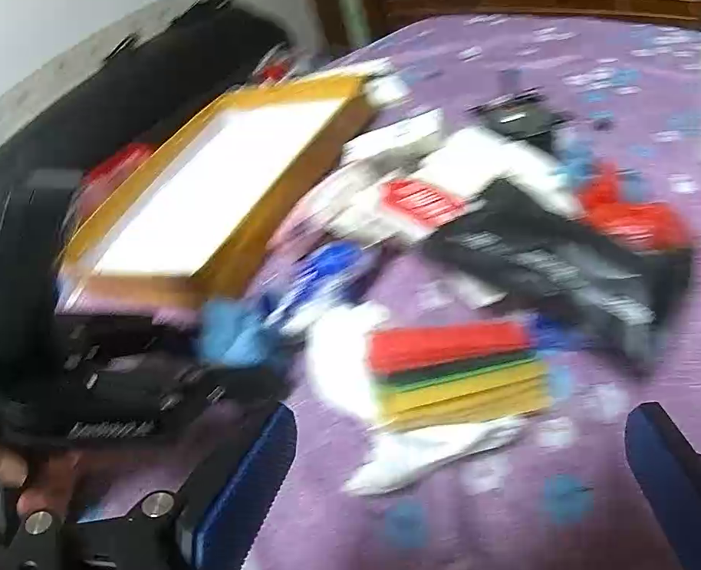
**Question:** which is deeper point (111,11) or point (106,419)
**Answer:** Point (111,11)

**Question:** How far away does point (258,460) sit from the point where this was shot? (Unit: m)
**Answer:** 0.096 m

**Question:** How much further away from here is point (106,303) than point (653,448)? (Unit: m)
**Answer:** 0.308 m

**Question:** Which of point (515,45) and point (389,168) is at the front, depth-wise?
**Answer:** Point (389,168)

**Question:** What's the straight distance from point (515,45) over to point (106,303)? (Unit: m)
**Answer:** 0.613 m

